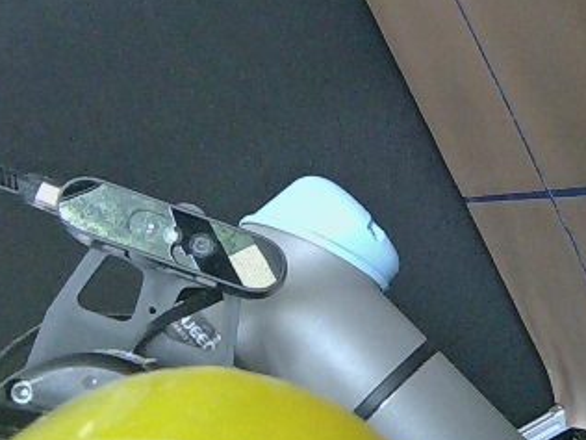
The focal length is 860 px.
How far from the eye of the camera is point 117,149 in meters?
1.387

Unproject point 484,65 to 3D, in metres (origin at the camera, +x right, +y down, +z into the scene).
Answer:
(0.224, -0.180, 0.985)

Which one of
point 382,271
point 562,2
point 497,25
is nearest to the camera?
point 382,271

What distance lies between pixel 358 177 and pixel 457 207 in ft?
0.557

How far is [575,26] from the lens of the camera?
2.376ft

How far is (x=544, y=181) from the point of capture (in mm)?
975

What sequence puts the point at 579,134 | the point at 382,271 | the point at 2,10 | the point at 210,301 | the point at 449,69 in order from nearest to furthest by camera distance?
the point at 210,301, the point at 382,271, the point at 579,134, the point at 449,69, the point at 2,10

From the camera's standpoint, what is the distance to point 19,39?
138.3 cm

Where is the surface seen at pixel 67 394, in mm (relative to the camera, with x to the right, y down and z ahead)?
(-81, 63, 318)

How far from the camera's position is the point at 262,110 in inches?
54.82

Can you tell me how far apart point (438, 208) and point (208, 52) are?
1.471 feet

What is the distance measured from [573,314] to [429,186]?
37.1 centimetres

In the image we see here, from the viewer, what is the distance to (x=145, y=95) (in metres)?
1.389

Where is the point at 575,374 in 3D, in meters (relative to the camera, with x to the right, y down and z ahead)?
(0.420, 0.229, 1.243)

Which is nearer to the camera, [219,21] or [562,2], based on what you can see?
[562,2]

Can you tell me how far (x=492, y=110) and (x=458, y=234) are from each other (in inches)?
15.44

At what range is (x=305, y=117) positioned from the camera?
1.393 metres

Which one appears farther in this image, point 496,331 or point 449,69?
point 496,331

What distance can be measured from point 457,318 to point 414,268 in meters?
0.110

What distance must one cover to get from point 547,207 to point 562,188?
7.9 centimetres

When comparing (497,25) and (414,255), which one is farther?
(414,255)

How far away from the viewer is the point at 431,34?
1130 millimetres

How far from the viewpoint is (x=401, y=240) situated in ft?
4.579
